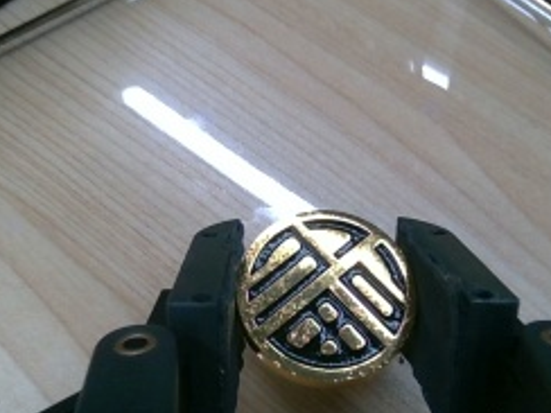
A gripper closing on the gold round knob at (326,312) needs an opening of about 3.0 centimeters.
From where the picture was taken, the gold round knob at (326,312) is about 8.6 centimeters away.
